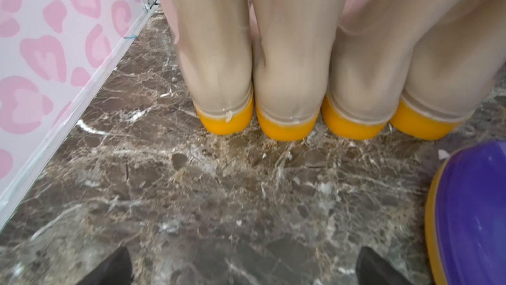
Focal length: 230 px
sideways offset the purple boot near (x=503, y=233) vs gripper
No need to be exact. 14 centimeters to the right.
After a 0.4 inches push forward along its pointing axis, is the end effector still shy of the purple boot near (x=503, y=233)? Yep.
